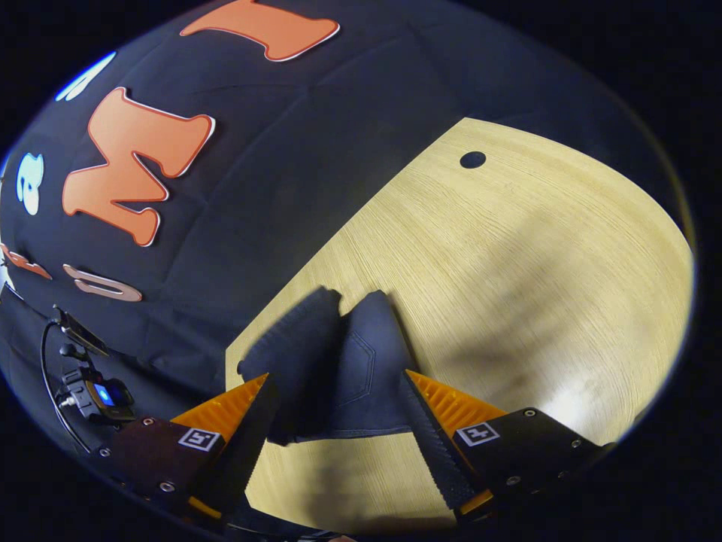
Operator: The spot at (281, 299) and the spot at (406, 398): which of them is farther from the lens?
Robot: The spot at (281, 299).
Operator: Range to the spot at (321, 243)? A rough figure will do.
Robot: Around 22 inches.
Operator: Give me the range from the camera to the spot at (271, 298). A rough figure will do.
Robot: Around 26 inches.
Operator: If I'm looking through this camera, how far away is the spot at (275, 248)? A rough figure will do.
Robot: Around 20 inches.
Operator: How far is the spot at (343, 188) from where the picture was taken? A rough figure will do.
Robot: Around 18 inches.
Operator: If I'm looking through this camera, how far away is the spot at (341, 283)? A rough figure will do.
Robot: Around 18 inches.
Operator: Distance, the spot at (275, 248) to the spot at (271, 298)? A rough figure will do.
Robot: Around 8 inches.
